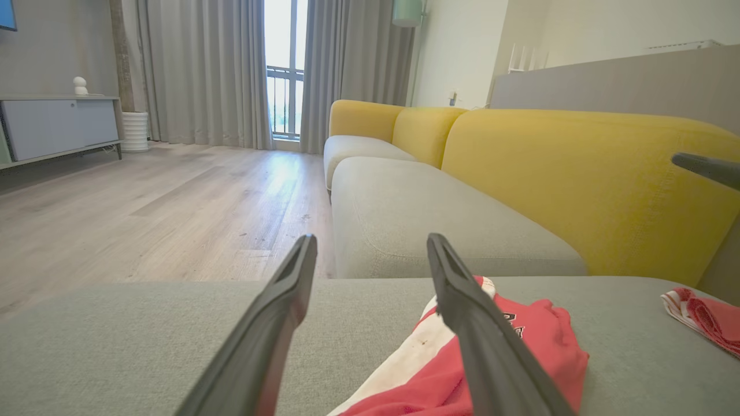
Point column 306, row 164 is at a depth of two hundred eighty-seven centimetres.
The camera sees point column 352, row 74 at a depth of three hundred twenty-eight centimetres.
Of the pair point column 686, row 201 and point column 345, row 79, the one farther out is point column 345, row 79.
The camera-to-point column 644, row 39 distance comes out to one hundred eight centimetres.
